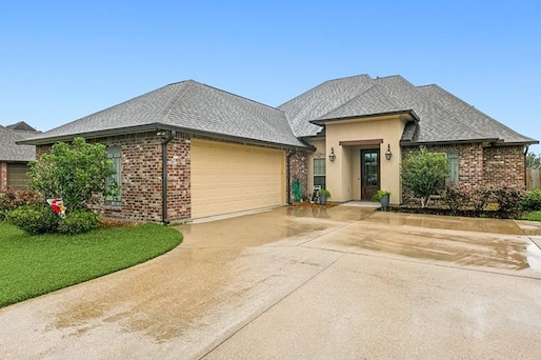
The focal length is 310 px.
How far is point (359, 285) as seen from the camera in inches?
171

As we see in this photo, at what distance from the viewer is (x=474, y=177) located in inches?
490

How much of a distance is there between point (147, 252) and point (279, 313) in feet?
12.3

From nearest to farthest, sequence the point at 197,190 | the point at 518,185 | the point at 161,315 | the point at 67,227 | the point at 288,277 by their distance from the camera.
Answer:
the point at 161,315 < the point at 288,277 < the point at 67,227 < the point at 197,190 < the point at 518,185

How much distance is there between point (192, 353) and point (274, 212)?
9777mm

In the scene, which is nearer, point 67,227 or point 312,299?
point 312,299

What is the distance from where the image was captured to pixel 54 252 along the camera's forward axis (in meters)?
6.38

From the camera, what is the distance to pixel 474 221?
31.8 feet

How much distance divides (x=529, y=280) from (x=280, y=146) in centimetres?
1021

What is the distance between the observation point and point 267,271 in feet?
16.7

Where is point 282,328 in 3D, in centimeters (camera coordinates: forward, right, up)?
(322, 13, -154)

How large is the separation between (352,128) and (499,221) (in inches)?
270

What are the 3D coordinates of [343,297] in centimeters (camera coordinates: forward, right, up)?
(396, 95, -151)

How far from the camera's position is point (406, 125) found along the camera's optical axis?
14.5 metres

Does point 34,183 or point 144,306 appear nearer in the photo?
point 144,306

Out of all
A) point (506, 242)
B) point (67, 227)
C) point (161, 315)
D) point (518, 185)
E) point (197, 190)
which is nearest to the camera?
point (161, 315)

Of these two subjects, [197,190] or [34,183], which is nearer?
[34,183]

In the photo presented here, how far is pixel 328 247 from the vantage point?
653 cm

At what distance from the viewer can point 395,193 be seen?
13345mm

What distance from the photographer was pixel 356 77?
19465 mm

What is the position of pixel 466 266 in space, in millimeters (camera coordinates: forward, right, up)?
(5086, 3321, -1466)

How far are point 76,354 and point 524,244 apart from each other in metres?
8.18

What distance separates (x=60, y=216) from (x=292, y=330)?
24.5 ft
